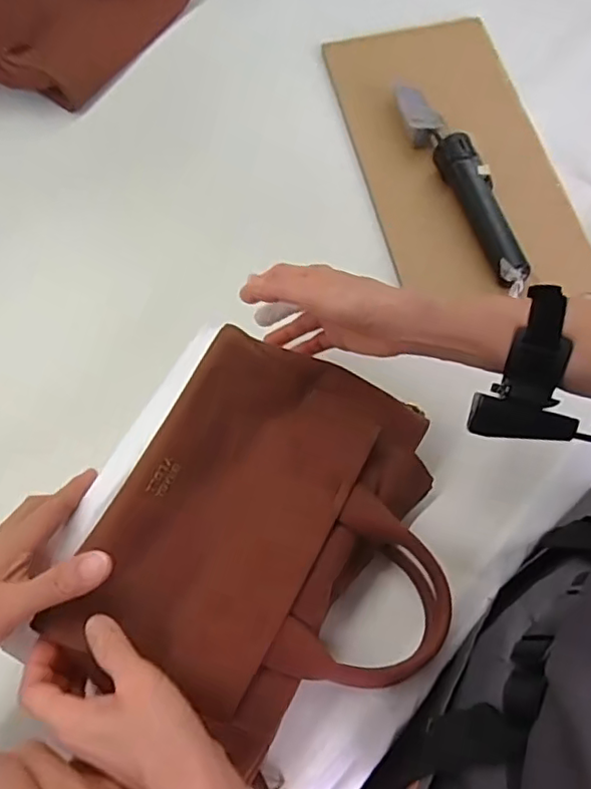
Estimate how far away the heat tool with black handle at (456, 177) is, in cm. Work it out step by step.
Endpoints: (400, 84), (526, 291)
Actual size ≈ 23.7 cm
Size in pixels = √((526 - 400)² + (291 - 84)²) = 242 px
Focal length ≈ 610 px
Distance = focal length × actual size / size in pixels = 610 × 23.7 / 242 = 59.7 cm
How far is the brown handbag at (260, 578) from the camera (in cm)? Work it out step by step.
Endpoints: (418, 409), (211, 736)
Actual size ≈ 27.7 cm
Size in pixels = √((418 - 211)² + (736 - 409)²) = 387 px
Distance = focal length × actual size / size in pixels = 610 × 27.7 / 387 = 43.7 cm
